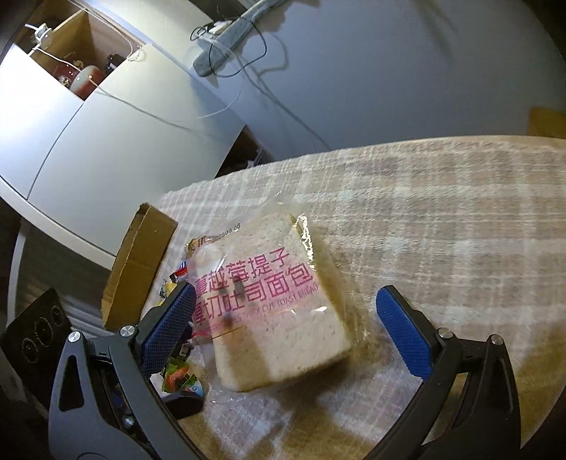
Input: Checking: how far is the checked beige cloth seen at [442, 219] from my camera right now?
Output: 10.9cm
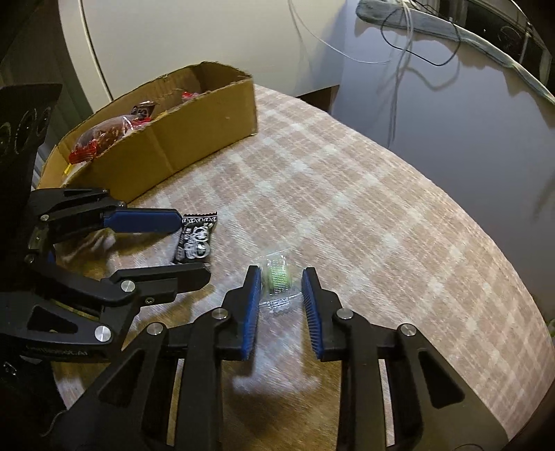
Input: Checking: how far is the plaid beige tablecloth seen at [364, 194] from my camera right now?
Output: 16.1cm
